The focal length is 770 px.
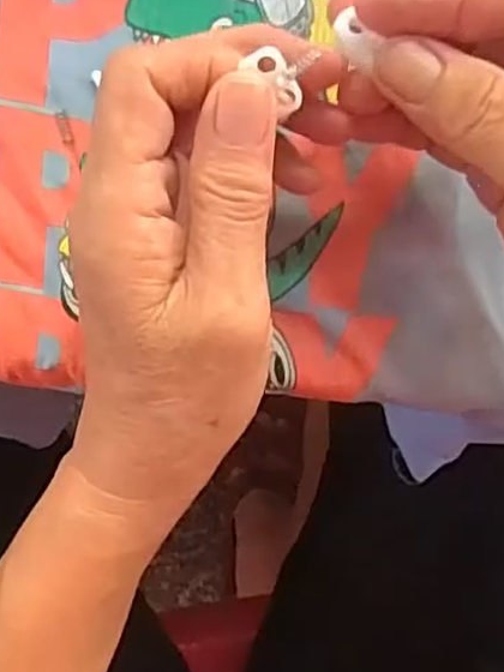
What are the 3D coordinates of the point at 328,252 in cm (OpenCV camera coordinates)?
(2.7, -3.0, 27.9)

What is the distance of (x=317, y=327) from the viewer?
27.6cm

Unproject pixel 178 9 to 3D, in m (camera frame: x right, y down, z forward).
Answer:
(-0.027, -0.117, 0.277)

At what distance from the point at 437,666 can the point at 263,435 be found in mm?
391

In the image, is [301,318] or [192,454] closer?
[192,454]

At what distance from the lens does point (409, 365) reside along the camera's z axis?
10.95 inches

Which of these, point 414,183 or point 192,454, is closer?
point 192,454

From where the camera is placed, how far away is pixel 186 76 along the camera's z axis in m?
0.20

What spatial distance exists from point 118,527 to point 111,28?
0.569ft

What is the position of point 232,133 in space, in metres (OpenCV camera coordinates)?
(-0.006, -0.053, 0.203)

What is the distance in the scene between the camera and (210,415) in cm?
21.4

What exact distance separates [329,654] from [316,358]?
23.7 centimetres

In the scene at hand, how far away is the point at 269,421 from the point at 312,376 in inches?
20.31

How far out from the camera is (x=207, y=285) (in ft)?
0.66

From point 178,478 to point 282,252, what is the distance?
9.5 cm

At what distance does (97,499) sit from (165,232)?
85mm

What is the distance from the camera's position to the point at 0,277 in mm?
262

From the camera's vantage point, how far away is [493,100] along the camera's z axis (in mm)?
208

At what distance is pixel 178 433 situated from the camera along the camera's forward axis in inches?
8.48

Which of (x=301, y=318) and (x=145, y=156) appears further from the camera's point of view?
(x=301, y=318)

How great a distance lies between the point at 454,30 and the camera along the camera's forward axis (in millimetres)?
214
